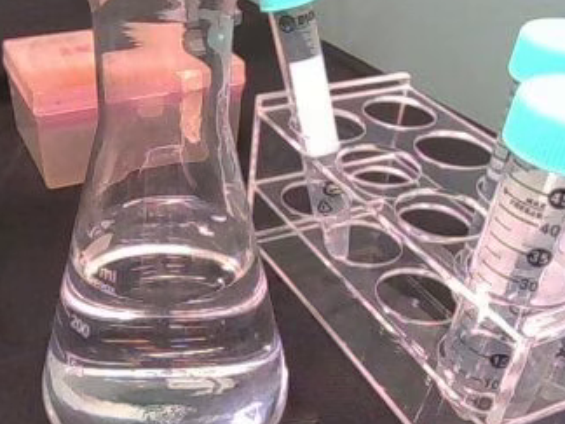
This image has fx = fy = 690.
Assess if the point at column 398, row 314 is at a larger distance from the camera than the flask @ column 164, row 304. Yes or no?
yes

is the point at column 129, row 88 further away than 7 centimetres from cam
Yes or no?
yes

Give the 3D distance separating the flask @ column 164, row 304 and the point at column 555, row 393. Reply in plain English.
Roughly 12.3 centimetres.

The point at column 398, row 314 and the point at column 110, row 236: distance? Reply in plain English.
Looks like 10.6 centimetres.

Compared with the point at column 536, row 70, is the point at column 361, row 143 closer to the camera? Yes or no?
no

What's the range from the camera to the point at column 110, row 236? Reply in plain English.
Somewhere near 18.4 centimetres.

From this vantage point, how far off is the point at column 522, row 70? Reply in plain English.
Its depth is about 22.1 centimetres.

